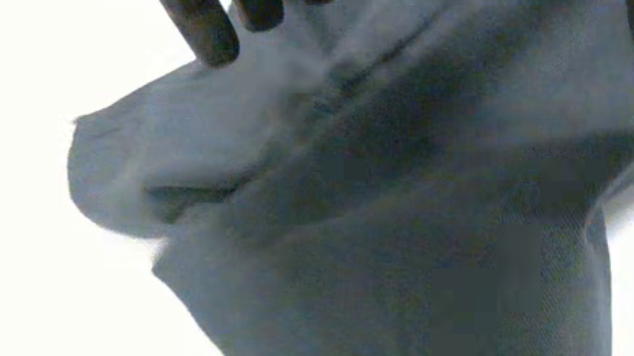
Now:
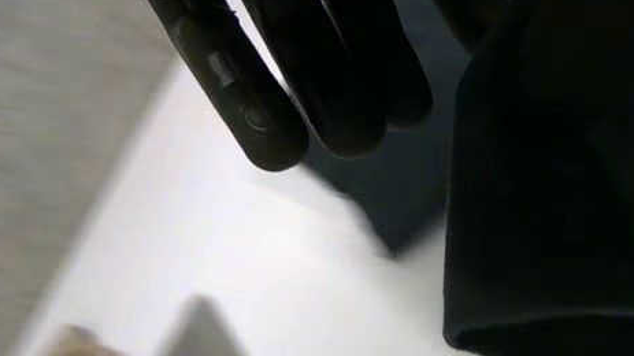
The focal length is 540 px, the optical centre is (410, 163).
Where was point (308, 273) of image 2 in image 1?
[174, 353]
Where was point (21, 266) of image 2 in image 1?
out of view
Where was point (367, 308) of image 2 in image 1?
out of view
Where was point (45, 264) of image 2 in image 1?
out of view
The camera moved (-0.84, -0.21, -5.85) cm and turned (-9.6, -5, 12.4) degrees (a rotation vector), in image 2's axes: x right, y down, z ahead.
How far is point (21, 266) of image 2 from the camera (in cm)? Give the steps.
Match in image 1: out of view, so can't triangulate
Depth: about 57.3 cm
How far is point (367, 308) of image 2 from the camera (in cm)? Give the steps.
Match in image 1: out of view, so can't triangulate
Depth: about 29.1 cm
